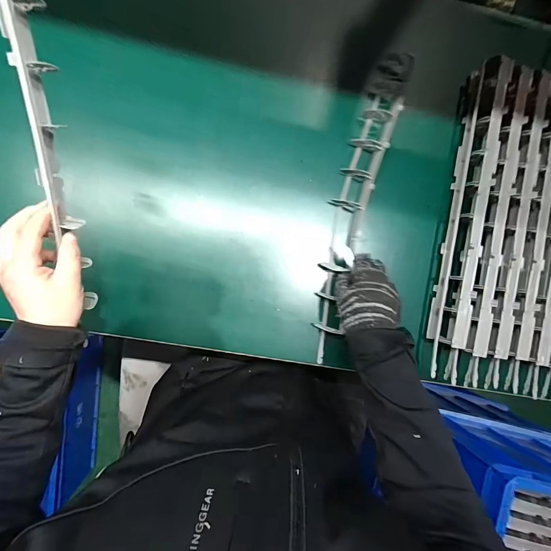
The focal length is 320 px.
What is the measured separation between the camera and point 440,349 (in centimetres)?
49.4

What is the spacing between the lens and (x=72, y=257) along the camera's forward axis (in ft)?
1.042

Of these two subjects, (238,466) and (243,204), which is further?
(243,204)

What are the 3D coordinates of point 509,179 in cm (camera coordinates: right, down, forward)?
(33.4, -13.7, 45.1)

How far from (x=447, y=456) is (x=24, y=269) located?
44.0 centimetres

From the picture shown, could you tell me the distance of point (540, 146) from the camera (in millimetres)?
458

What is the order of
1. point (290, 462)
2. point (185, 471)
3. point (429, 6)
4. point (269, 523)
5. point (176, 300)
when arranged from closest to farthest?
1. point (269, 523)
2. point (185, 471)
3. point (290, 462)
4. point (176, 300)
5. point (429, 6)

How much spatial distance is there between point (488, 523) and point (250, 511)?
241 mm

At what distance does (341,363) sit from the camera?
0.449 meters

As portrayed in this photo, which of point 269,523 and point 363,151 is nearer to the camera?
point 269,523

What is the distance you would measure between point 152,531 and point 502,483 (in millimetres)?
565

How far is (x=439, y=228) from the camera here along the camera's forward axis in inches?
19.39

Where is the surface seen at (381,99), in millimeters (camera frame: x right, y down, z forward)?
(164, -273, 491)

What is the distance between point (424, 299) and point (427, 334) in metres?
0.054

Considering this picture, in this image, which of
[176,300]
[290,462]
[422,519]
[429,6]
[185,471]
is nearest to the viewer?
[185,471]

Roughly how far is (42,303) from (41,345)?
1.61 inches

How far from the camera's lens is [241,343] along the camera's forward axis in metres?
0.457

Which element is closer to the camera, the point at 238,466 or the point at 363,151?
the point at 238,466

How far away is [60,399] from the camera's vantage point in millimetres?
319

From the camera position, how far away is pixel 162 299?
17.69 inches

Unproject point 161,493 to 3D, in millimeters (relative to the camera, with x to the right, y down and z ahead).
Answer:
(-71, 134, 195)

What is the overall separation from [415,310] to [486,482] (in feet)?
1.027

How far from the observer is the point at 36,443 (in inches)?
11.92
